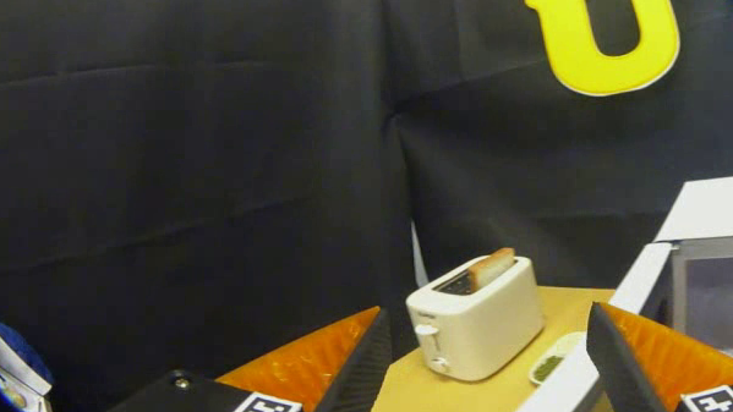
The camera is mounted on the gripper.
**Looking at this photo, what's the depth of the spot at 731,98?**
roughly 17.2 in

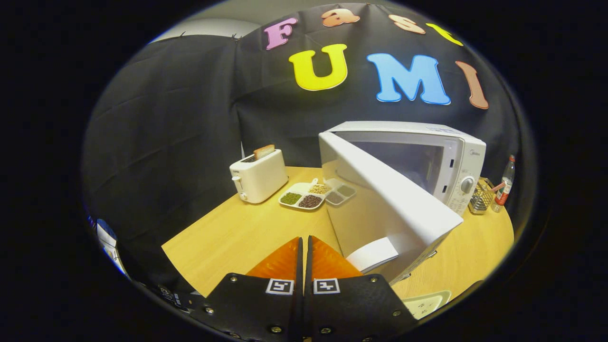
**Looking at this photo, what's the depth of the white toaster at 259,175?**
roughly 19.6 in

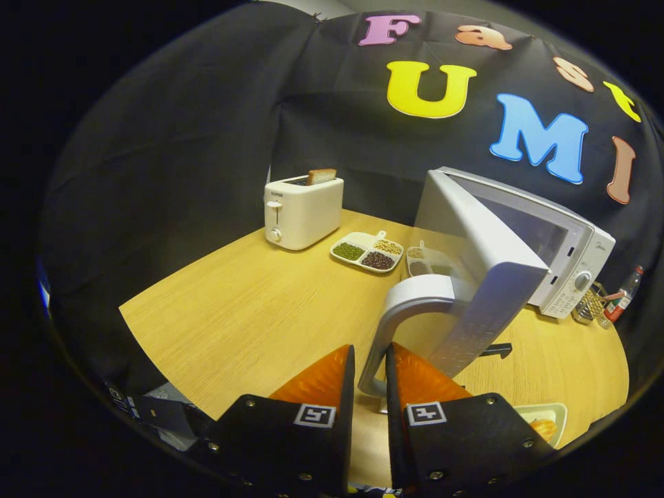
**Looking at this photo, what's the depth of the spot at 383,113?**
roughly 25.2 in

